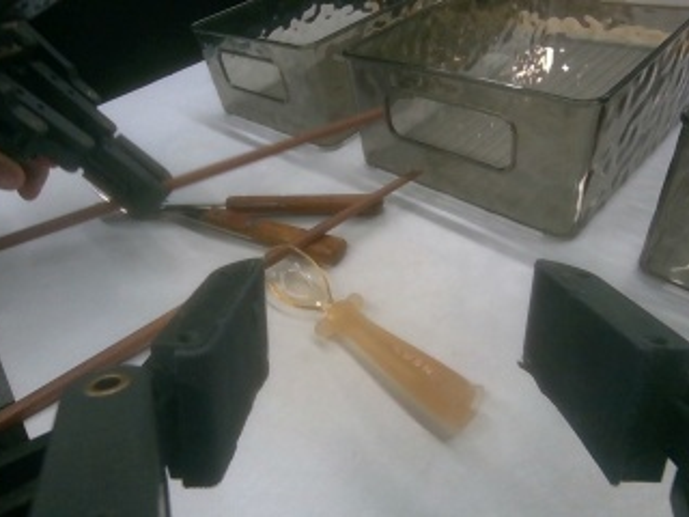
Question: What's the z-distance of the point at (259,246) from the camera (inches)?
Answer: It's roughly 11.0 in from the lens.

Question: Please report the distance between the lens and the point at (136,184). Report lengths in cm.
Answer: Roughly 25.2 cm from the viewpoint.

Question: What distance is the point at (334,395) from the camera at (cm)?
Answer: Maybe 19.7 cm.

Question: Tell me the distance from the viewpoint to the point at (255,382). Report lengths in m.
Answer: I'd say 0.089 m.

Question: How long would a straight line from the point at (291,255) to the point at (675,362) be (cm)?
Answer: Just about 21.3 cm.

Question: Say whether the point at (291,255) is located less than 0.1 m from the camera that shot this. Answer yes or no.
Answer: No.

